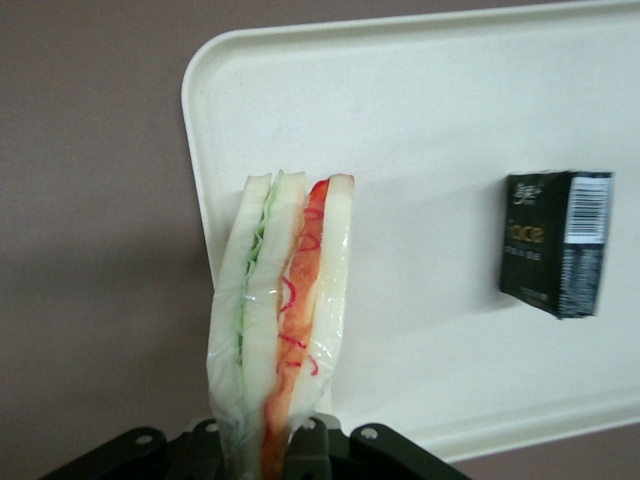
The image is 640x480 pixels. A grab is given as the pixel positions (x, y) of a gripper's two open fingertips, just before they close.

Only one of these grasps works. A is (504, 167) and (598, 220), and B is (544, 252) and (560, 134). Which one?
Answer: A

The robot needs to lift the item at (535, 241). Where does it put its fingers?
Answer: [[527, 323], [562, 157]]

